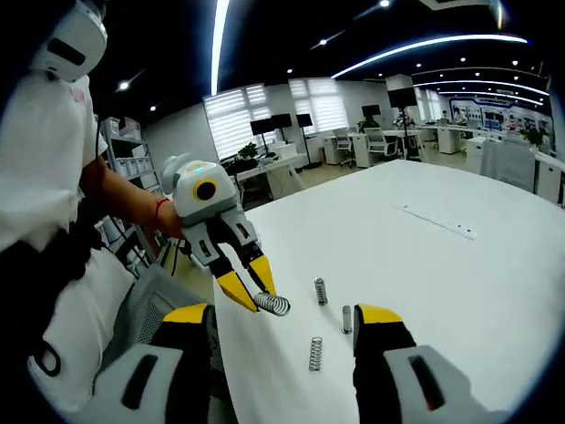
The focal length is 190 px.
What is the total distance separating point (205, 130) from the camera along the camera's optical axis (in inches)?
160.88

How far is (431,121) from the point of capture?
478.4 centimetres

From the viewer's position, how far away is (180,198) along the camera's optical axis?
0.196 meters

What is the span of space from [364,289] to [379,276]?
45mm

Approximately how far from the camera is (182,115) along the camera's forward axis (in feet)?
12.448

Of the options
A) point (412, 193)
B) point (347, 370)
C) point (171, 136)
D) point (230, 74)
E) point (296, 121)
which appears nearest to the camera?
point (347, 370)

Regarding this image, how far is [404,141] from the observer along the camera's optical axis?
3026 millimetres

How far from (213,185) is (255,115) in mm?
4858

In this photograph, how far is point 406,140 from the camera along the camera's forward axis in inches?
115.85

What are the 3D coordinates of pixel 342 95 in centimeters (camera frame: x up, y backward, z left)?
(353.5, -483.4, -178.7)

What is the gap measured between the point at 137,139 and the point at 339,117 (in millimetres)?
5103

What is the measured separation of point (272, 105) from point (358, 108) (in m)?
2.742

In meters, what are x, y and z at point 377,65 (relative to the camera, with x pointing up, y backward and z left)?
(4.134, -3.702, -2.638)

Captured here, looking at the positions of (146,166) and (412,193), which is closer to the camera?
(412,193)

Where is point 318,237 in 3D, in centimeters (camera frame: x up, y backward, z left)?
(-7.0, -51.6, -9.8)

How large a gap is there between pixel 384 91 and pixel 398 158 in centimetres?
377.3

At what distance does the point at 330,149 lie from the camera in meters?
4.654

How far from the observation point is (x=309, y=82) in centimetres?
447.9

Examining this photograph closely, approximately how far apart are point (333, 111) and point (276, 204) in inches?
205.03

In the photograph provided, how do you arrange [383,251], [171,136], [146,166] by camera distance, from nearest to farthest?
[383,251] → [146,166] → [171,136]

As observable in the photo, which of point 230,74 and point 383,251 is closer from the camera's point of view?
point 383,251

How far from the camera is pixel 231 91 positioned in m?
4.019

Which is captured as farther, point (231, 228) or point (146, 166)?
point (146, 166)
